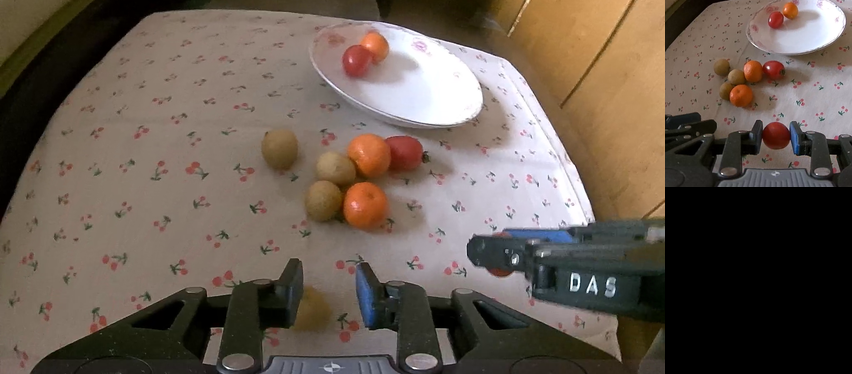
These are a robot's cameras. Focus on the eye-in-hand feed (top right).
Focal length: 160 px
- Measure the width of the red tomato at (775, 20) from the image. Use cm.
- about 3.0 cm
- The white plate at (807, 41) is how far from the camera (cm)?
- about 27.2 cm
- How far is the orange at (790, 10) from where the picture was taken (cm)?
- about 29.4 cm
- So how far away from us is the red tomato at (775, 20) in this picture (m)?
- about 0.292 m
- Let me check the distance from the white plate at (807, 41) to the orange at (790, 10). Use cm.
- about 8.1 cm
